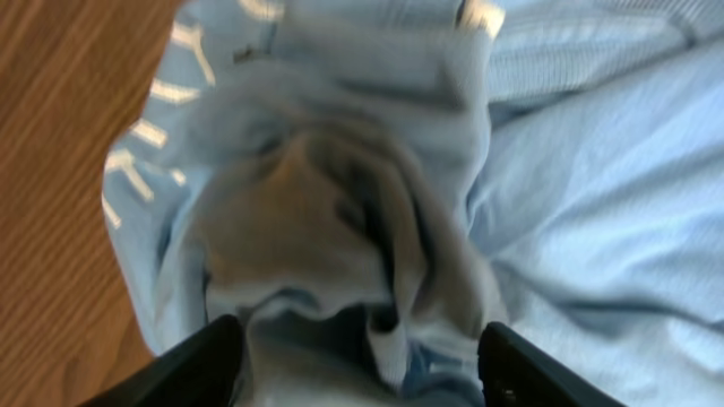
<question>tcp to the T-shirt near <341, 227> along the approach axis, how far
(Unit: cm) Just the number.</question>
<answer>1.5</answer>
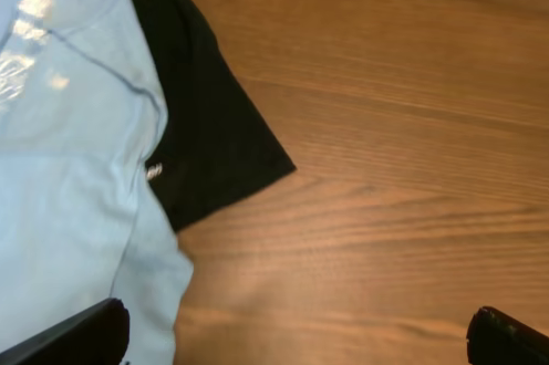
<question>tcp to the black sleeve along the approach axis, how far
(Unit: cm) Just the number.</question>
<answer>23.7</answer>
